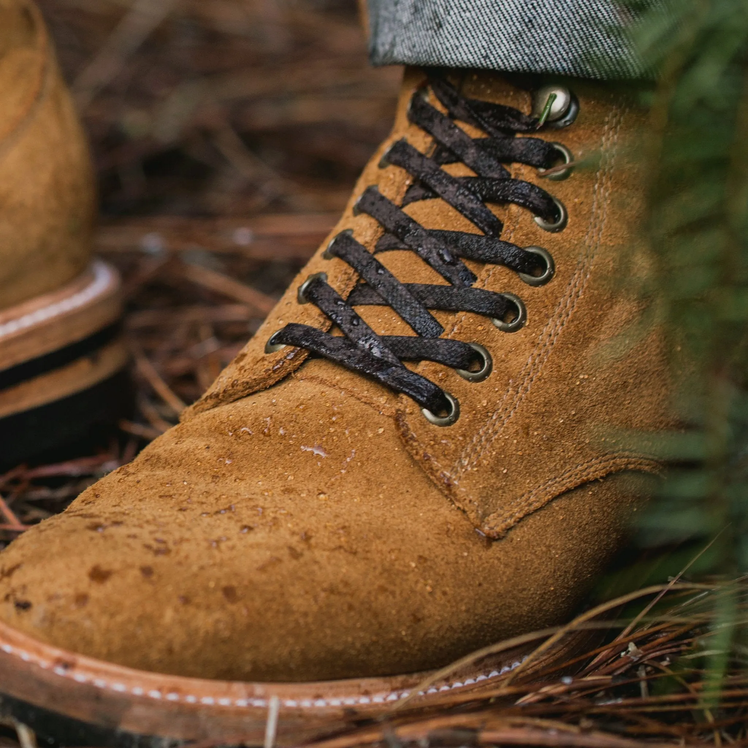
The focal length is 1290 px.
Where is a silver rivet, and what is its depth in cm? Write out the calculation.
Location: (556, 106)
Edges: (533, 95), (576, 116)
Size in pixels = sqrt((576 - 533)**2 + (116 - 95)**2) = 48 px
Physical size ~ 1.4 cm
Depth = focal length * physical size / size in pixels = 1290 * 1.4 / 48 = 37.6 cm
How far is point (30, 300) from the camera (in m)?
0.473
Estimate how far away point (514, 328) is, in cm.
37.2
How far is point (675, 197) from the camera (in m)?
0.356
